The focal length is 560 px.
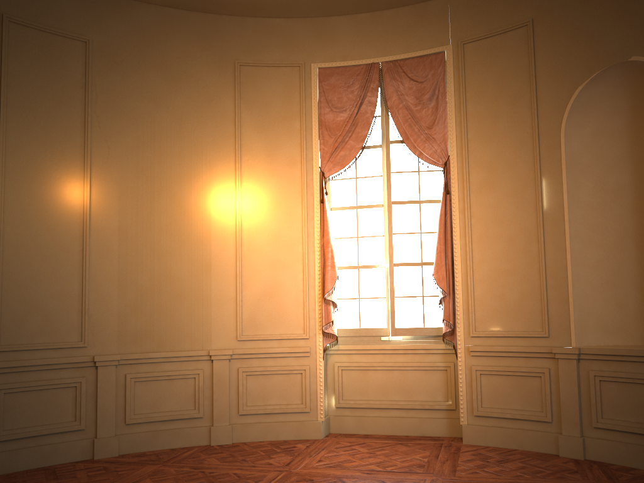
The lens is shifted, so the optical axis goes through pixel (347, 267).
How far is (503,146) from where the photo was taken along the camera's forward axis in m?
5.07

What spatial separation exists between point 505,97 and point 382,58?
1.34 m

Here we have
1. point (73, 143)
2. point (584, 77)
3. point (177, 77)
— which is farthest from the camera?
point (177, 77)

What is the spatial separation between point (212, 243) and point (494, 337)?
2.81 m

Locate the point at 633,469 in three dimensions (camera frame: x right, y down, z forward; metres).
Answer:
(2.13, 1.51, 4.16)

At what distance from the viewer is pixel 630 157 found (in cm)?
475

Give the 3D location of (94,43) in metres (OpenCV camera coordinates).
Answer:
(-2.34, -2.07, 5.15)

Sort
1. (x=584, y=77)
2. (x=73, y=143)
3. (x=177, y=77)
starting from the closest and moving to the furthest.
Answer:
(x=584, y=77)
(x=73, y=143)
(x=177, y=77)

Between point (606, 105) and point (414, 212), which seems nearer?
point (606, 105)

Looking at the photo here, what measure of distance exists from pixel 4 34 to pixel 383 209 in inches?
144

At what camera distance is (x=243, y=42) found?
569 centimetres

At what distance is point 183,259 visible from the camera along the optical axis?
5357mm

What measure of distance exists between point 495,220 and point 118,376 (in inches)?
145

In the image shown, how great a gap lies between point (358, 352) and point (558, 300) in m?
2.00

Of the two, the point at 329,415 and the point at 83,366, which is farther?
the point at 329,415

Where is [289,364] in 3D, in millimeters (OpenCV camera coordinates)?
(-571, 955, 5478)

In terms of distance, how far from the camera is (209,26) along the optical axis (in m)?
5.62

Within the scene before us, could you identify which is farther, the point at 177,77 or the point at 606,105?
the point at 177,77

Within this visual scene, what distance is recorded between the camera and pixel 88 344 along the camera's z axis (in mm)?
4929

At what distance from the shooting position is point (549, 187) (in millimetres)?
4798

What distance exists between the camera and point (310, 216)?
5.60 meters

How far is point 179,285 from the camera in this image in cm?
533

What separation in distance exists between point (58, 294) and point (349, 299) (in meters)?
2.69
